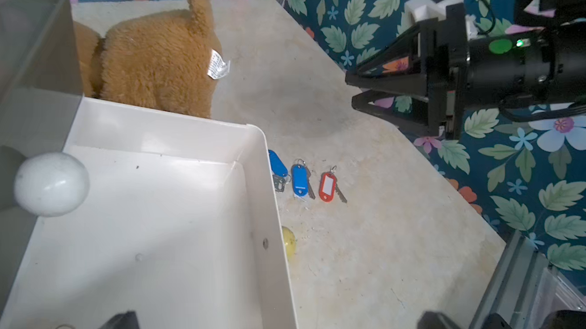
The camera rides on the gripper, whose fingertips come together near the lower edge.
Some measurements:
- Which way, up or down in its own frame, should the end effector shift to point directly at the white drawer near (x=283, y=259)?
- down
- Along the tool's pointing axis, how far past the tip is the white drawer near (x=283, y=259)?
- 109 millimetres
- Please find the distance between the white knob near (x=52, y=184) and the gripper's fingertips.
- 117 millimetres
